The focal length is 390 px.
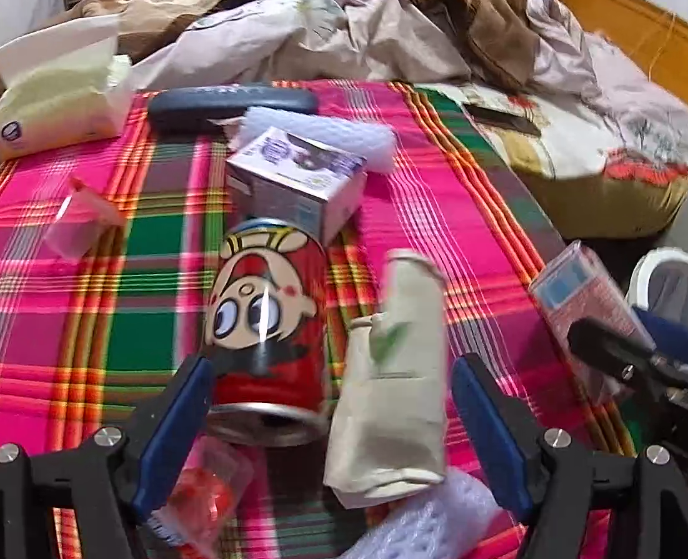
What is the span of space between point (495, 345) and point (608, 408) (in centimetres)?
8.3

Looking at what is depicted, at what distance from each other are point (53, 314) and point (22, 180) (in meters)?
0.158

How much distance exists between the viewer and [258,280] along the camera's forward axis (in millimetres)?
139

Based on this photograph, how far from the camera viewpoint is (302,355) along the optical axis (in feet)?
0.426

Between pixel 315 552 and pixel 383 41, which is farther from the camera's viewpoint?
pixel 383 41

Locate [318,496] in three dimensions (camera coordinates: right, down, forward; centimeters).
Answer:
(-1.0, 8.8, 13.8)

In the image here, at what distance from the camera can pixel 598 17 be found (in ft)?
3.442

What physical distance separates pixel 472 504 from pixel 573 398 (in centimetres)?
10.2

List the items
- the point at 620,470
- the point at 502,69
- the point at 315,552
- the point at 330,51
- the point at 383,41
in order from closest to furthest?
1. the point at 620,470
2. the point at 315,552
3. the point at 330,51
4. the point at 383,41
5. the point at 502,69

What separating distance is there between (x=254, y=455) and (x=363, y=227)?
14.7cm

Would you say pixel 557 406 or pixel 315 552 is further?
pixel 557 406

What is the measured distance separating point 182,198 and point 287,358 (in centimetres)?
16.1

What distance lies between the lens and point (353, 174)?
8.36 inches

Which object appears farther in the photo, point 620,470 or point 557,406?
point 557,406

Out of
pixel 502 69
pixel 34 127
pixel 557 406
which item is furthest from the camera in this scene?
pixel 502 69

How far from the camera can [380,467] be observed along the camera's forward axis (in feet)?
0.358

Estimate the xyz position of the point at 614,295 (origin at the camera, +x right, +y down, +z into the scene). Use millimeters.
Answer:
(118, 8, 138)

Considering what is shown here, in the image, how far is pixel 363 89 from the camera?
36.7 cm

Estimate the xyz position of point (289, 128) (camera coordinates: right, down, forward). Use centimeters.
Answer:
(-3.6, -10.0, 24.1)

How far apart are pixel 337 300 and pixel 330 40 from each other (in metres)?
0.548

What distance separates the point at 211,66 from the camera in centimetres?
44.0

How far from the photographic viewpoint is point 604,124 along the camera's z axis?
2.583 feet

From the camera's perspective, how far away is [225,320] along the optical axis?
13.2cm
